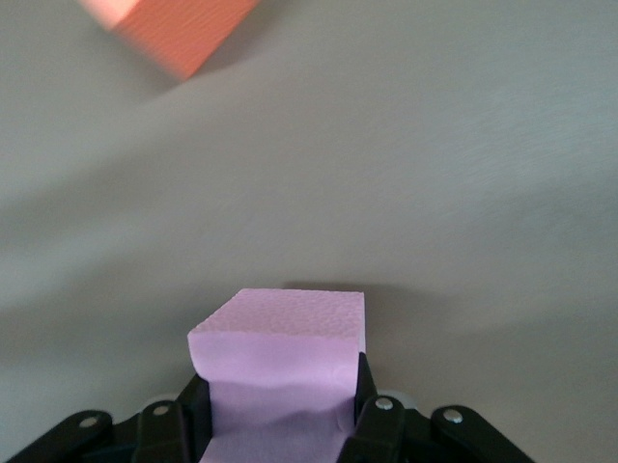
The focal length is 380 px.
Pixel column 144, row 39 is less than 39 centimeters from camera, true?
yep
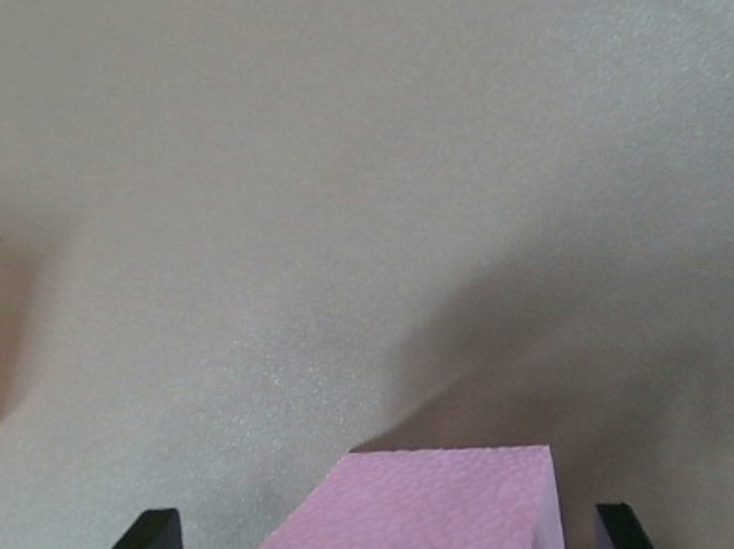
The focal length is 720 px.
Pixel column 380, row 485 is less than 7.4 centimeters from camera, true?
nope
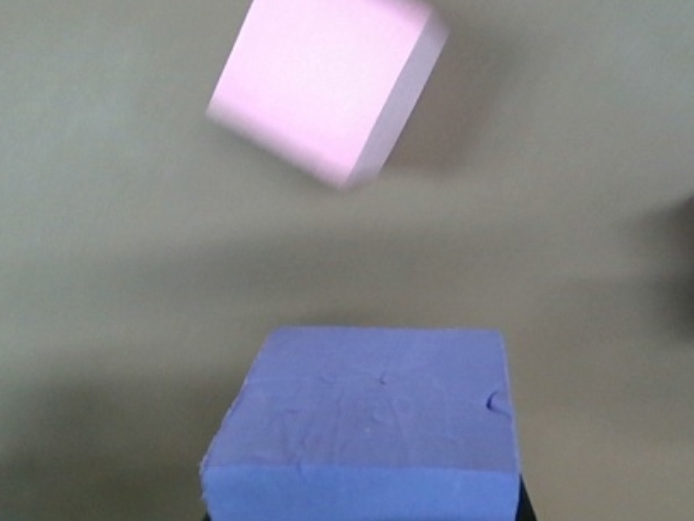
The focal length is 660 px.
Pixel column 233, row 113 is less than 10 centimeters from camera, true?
nope
